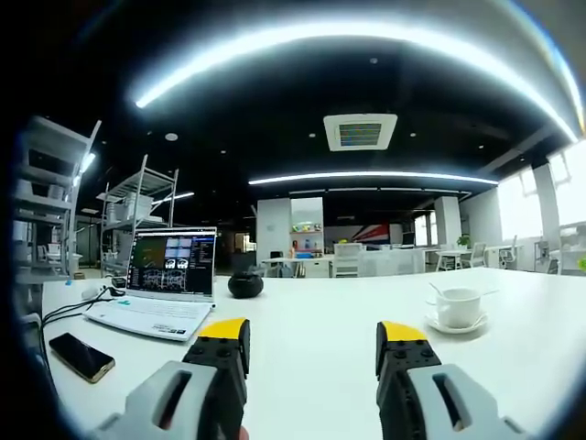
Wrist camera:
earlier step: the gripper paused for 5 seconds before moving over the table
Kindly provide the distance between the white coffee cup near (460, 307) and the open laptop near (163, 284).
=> roughly 0.74m
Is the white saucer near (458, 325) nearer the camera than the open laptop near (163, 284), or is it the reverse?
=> the white saucer
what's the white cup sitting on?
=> the white cup is sitting on a white saucer.
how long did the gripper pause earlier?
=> 5 seconds
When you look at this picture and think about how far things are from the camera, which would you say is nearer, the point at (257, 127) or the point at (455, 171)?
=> the point at (257, 127)
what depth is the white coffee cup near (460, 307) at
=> roughly 0.25m
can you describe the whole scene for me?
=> a two-fingered gripper with yellow tips reaches over a white table in a big open room with a dark ceiling and bright strip lights. a laptop, a phone and a round black object are on the left side of the table, and a cup on a saucer is on the right. behind it there are metal shelves, more tables and chairs, and windows on the right.
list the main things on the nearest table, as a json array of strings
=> ["laptop", "phone", "cup", "saucer", "round black object", "cables"]
